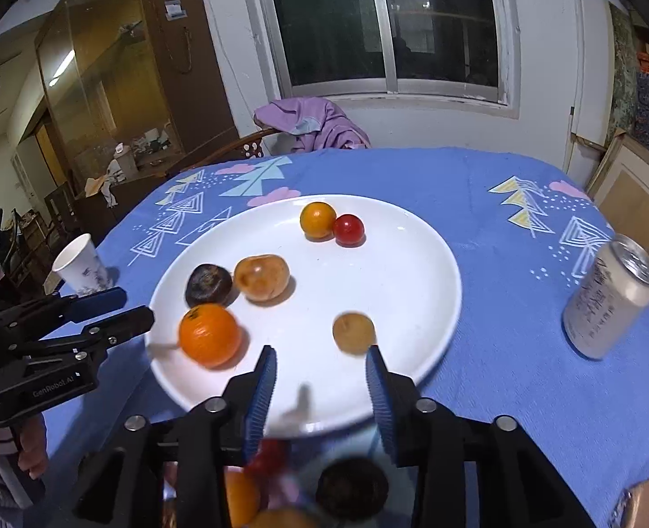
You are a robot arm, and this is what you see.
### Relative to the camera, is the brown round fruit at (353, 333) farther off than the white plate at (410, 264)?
no

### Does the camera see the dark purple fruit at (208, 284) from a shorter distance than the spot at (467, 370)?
no

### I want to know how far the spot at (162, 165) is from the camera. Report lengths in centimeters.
roughly 99.7 centimeters

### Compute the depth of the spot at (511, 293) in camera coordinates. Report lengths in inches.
roughly 8.2 inches

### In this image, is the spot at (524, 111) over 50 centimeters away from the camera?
yes

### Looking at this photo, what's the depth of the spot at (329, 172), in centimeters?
roughly 41.3 centimeters

